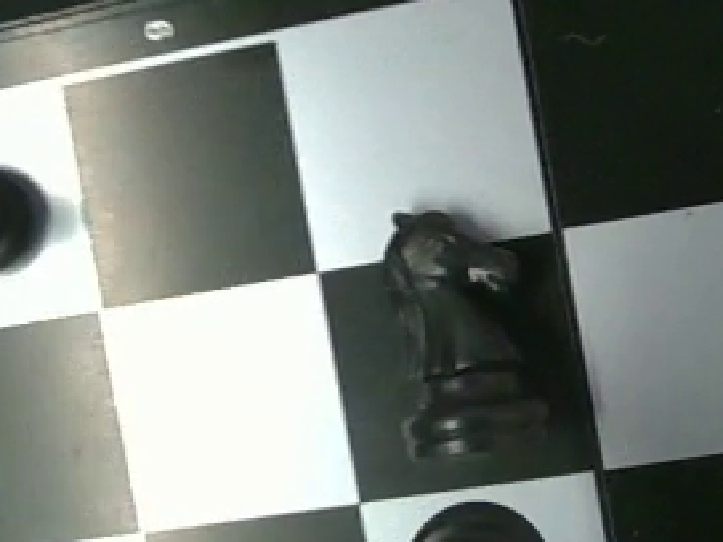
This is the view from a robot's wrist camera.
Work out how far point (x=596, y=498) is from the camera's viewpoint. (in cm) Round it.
13 centimetres.
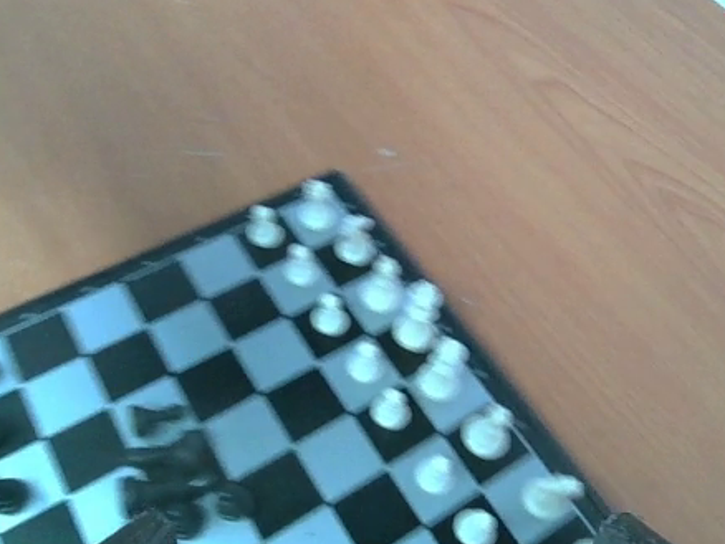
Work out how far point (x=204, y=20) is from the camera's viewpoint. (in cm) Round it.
50 centimetres.
